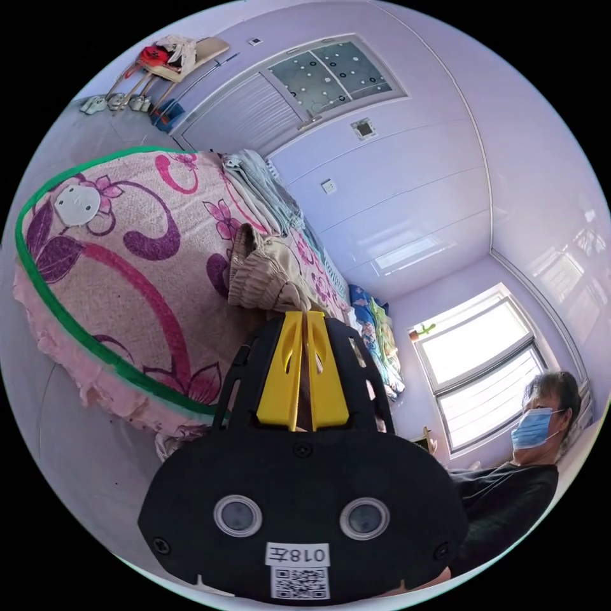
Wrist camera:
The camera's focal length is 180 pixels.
Operator: Distance of point <357, 286> from the lens? [m] Use a full sentence.
Robot: The distance from the camera to point <357, 286> is 3.14 meters.
Operator: Distance of point <333, 202> from the lens? [m] Use a full sentence.
Robot: The distance from the camera to point <333, 202> is 2.27 meters.
Operator: Distance of point <335, 209> from the lens? [m] Use a full sentence.
Robot: The distance from the camera to point <335, 209> is 2.34 meters.
Operator: Distance of point <427, 440> from the lens? [m] Use a full sentence.
Robot: The distance from the camera to point <427, 440> is 1.40 meters.
Operator: Distance of point <195, 244> from the lens? [m] Use a full sentence.
Robot: The distance from the camera to point <195, 244> is 0.38 meters.
Operator: Distance of point <361, 279> from the lens? [m] Use a full sentence.
Robot: The distance from the camera to point <361, 279> is 3.18 meters.
Operator: What is the depth value of point <396, 178>? [m] Use a full sentence.
Robot: Seen from the camera, point <396, 178> lies at a depth of 1.96 meters.
Operator: I want to know how far point <361, 279> is from point <333, 202>. [m] Use a full sentence.
Robot: The 3D distance between point <361, 279> and point <333, 202> comes to 1.47 meters.
